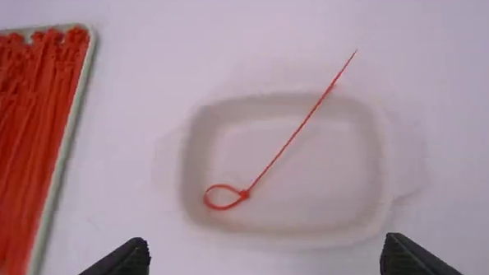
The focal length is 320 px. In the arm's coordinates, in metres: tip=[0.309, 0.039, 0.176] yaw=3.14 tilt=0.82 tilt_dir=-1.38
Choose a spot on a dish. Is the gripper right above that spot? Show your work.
Dish: at (288, 233)
Where the gripper would land: (315, 252)
Error right in the picture ≈ -0.023 m
Error up in the picture ≈ 0.016 m
Picture right, in the arm's axes = (cos(yaw), sin(yaw)) = (cos(3.14), sin(3.14)) = (-1.000, 0.002)
Picture up, in the arm's axes = (-sin(yaw), cos(yaw)) = (-0.002, -1.000)
Move = error right * picture right + error up * picture up = -0.023 * (-1.000, 0.002) + 0.016 * (-0.002, -1.000) = (0.023, -0.016) m
New position = tip + move = (0.309, 0.039) + (0.023, -0.016) = (0.332, 0.023) m
Distance to move = sqrt(0.023^2 + (-0.016)^2) = 0.028 m
Lined up (within 0.02 m)? 0.028 >= 0.02, so no
